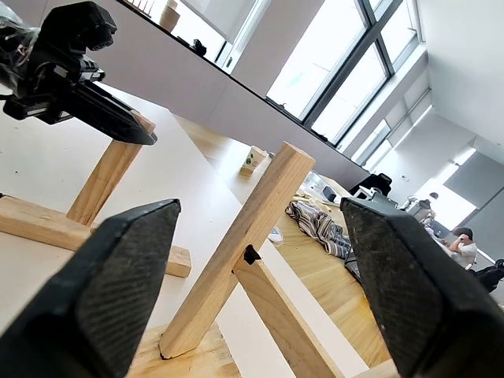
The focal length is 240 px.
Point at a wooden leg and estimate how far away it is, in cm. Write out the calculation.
Pixel: (289, 168)
Endpoints: (168, 358), (300, 151)
Size in the image = √((300 - 168)² + (358 - 151)²) = 246 px
True size ≈ 21.5 cm
Depth = focal length · true size / size in the image = 240 · 21.5 / 246 = 21.0 cm
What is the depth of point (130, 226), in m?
0.066
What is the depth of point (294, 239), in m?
0.681
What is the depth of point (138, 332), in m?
0.070
